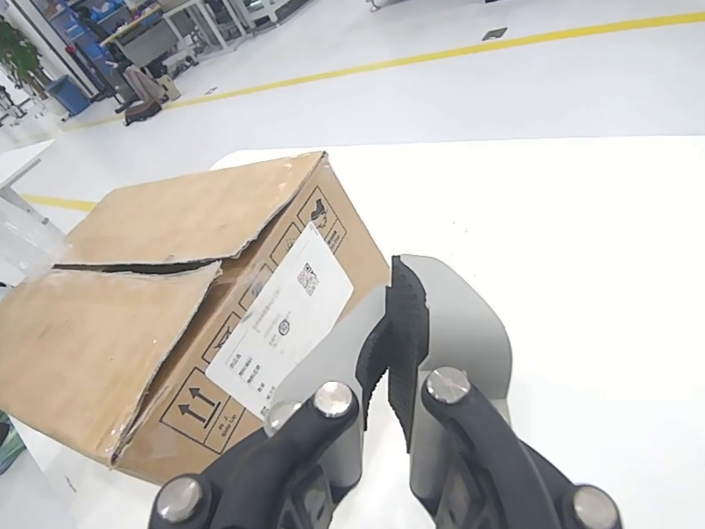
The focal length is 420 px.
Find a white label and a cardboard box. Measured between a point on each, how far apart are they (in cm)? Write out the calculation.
White label: pixel (308, 290), depth ~ 30.6 cm
Cardboard box: pixel (121, 354), depth ~ 24.3 cm
Difference in the image plane ~ 10.4 cm
Depth difference = 30.6 - 24.3 = 6.3 cm
Straight-line distance = sqrt(difference in the image plane**2 + depth difference**2) = sqrt(10.4**2 + 6.3**2) = 12.2 cm
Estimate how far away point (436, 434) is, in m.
0.08
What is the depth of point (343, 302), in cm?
34.2
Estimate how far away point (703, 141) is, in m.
0.39
